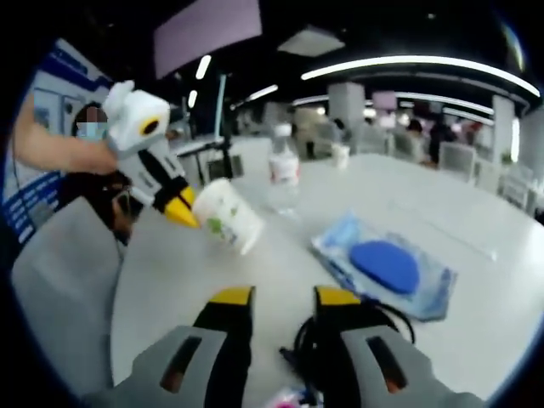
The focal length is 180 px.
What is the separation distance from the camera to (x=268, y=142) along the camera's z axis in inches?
77.09

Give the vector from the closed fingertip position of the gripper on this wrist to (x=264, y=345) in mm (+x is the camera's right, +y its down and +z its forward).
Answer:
(-26, 80, 11)

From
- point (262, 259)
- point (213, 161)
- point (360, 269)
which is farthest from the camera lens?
point (213, 161)

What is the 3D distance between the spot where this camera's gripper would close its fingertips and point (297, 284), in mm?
93

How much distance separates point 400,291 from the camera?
16.2cm

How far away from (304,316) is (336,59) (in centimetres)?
459.7

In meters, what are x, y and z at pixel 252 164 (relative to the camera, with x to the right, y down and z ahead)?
(-0.316, -0.490, 1.989)

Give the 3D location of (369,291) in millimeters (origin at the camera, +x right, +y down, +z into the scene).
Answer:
(106, 99, 178)

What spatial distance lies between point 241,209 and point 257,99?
204.34 inches

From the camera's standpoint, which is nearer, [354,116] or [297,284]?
[297,284]

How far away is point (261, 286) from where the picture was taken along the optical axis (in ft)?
0.695

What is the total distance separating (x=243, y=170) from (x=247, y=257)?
1817 mm

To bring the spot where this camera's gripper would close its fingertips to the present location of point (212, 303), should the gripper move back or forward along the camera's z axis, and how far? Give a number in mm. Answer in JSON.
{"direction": "back", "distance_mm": 50}

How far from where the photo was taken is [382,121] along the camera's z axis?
2.716m

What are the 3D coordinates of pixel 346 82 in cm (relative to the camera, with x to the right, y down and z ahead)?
(166.4, -313.4, 351.0)

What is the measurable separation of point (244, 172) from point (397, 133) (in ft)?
6.853

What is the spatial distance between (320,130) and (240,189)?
2.643 meters

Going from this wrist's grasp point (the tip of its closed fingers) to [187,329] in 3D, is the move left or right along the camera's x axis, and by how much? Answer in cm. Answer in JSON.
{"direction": "left", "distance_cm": 4.8}

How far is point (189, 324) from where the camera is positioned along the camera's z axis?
156 millimetres

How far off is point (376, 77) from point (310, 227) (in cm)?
509.6

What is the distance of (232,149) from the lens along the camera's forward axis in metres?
1.831

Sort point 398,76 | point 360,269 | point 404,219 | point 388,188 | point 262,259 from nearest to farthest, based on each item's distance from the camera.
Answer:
point 360,269
point 262,259
point 404,219
point 388,188
point 398,76

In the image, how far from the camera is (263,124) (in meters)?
4.697

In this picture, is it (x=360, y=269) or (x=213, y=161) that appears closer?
(x=360, y=269)

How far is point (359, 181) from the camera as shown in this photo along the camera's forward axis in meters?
0.525

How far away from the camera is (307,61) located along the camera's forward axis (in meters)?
3.119
